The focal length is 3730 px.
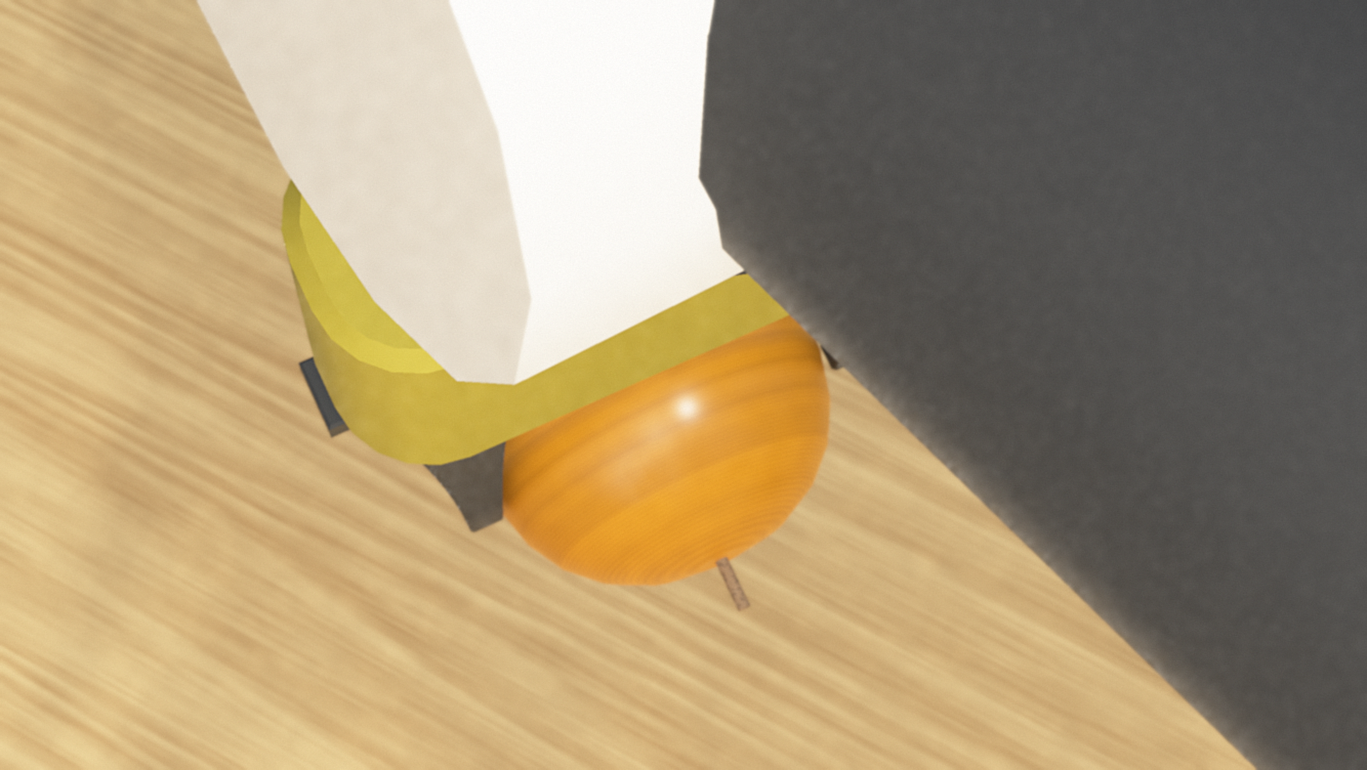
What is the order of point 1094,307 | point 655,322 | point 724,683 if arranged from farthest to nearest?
point 724,683, point 655,322, point 1094,307

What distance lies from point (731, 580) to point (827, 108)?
0.351m

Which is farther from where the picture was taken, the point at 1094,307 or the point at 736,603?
the point at 736,603

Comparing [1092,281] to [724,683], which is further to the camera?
[724,683]

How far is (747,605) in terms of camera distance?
69.4 cm

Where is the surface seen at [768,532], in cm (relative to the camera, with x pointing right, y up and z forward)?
(1.6, -2.8, 70.0)

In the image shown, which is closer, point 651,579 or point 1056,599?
point 651,579

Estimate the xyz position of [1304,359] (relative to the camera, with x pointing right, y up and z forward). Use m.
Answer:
(0.052, 0.002, 0.314)

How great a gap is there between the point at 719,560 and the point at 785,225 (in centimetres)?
33.9

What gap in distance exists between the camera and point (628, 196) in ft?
1.207

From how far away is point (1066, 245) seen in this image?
331 millimetres

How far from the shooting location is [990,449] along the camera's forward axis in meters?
0.346

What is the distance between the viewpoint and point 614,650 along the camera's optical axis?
2.813 ft

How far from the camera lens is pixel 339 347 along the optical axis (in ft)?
1.687

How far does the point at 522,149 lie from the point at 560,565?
1.132 ft

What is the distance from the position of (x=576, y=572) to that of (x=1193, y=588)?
1.237 feet

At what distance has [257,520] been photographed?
2.877 feet

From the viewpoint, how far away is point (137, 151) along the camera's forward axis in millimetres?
937

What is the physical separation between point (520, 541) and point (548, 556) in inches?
6.96

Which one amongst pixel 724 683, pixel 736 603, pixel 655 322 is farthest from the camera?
pixel 724 683

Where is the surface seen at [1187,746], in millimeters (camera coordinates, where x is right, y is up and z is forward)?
(114, -82, 843)

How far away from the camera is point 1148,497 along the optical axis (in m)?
0.328
